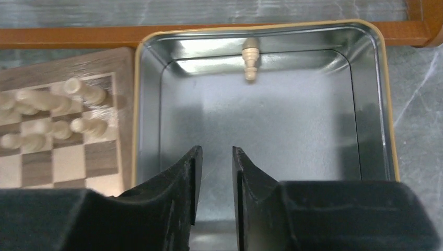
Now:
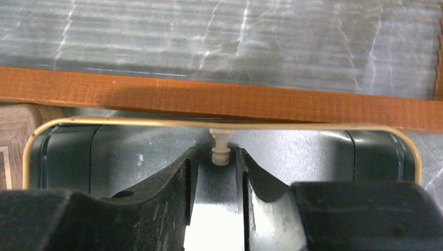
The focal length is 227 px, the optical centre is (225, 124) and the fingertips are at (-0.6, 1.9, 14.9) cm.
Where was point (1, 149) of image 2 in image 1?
[110, 74]
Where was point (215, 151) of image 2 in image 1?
[246, 70]
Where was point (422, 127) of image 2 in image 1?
[394, 37]
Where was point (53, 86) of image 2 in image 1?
[142, 33]
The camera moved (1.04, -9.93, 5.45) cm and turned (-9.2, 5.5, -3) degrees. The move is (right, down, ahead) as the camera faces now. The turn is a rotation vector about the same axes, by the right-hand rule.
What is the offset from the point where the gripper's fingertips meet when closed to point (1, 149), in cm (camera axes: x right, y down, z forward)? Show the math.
In image 1: (110, 74)
Lens distortion: small
With the camera's turn undone = (110, 74) rotated by (9.2, -5.5, 3) degrees = (78, 22)
Disparity in y = 22 - 149 = -127 px
Pixels from centre = 22 - 124 = -102 px
Depth = (focal length * move down - pixels from centre * move ahead) / disparity = (227 * (-9.93) - (-102) * 5.45) / (-127) = (-2254.11 - (-555.9)) / (-127) = -1698.21 / (-127) = 13.4 cm
Right of the camera ~ -13.4 cm
Down from the camera ~ 1.5 cm
Offset = (right, down, depth) - fingertips = (-13.4, 1.5, 13.4) - (-0.6, 1.9, 14.9) = (-12.8, -0.4, -1.5) cm
Is that point where the fingertips would close? no
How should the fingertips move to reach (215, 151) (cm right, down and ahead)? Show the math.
In image 1: (246, 70)
Lens distortion: small
With the camera's turn undone = (246, 70) rotated by (9.2, -5.5, 3) degrees = (229, 31)
Disparity in y = 31 - 151 = -120 px
Pixels from centre = 31 - 124 = -93 px
Depth = (focal length * move down - pixels from centre * move ahead) / disparity = (227 * (-9.93) - (-93) * 5.45) / (-120) = (-2254.11 - (-506.85)) / (-120) = -1747.26 / (-120) = 14.6 cm
Right of the camera = (x - centre x) * depth / focal length = (215 - 225) * 14.6 / 227 = -0.6 cm
Down from the camera = (y - centre y) * depth / focal length = (151 - 124) * 14.6 / 227 = 1.7 cm
Offset = (right, down, depth) - fingertips = (-0.6, 1.7, 14.6) - (-0.6, 1.9, 14.9) = (0.0, -0.2, -0.3) cm
Is that point where the fingertips would close? yes
